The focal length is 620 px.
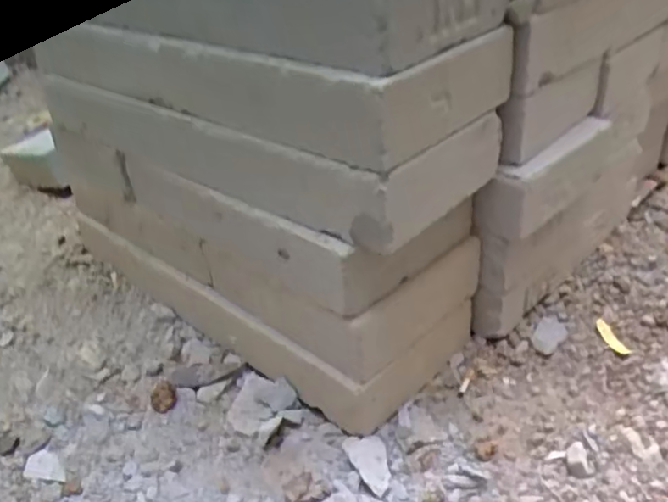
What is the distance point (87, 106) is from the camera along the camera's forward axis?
0.75 meters

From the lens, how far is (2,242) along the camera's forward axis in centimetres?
96.5

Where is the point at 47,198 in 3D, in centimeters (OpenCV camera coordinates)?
(-48.5, -8.8, 105.3)

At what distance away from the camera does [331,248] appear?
1.759ft

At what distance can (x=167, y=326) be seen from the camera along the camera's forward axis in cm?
80.1

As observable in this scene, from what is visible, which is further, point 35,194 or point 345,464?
point 35,194

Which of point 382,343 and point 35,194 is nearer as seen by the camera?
point 382,343

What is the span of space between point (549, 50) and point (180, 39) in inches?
13.48

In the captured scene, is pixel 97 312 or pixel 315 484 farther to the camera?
pixel 97 312

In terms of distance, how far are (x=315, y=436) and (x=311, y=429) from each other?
10 millimetres

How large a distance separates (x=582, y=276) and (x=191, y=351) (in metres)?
0.52

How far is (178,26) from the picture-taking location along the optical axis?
0.59 m

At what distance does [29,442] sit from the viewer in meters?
0.65

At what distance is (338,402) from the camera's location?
0.63 m

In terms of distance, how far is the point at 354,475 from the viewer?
0.60 m

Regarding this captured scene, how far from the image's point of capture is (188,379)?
0.72 meters

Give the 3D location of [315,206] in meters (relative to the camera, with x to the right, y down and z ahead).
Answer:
(-0.016, -0.039, 0.548)

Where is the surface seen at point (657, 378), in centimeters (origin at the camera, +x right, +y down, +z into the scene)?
(36.2, 14.3, 69.5)

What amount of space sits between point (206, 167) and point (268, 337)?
0.20 metres

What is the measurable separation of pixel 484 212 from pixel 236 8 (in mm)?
308

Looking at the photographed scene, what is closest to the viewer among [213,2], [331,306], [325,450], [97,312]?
[213,2]

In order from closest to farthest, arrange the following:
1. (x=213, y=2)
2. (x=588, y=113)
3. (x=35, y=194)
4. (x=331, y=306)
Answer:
(x=213, y=2) < (x=331, y=306) < (x=588, y=113) < (x=35, y=194)

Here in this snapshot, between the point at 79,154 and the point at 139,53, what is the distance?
0.26 m
